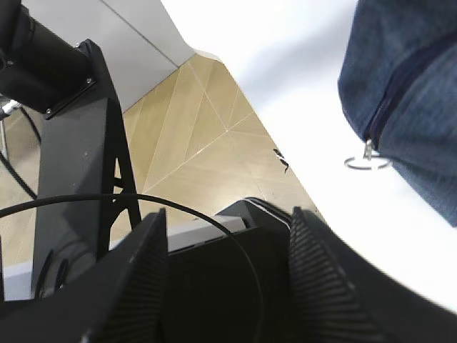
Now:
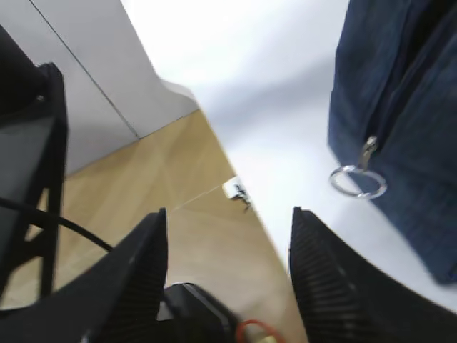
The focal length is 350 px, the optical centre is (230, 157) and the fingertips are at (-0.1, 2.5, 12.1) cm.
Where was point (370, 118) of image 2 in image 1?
[366, 128]
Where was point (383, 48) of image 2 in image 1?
[372, 86]
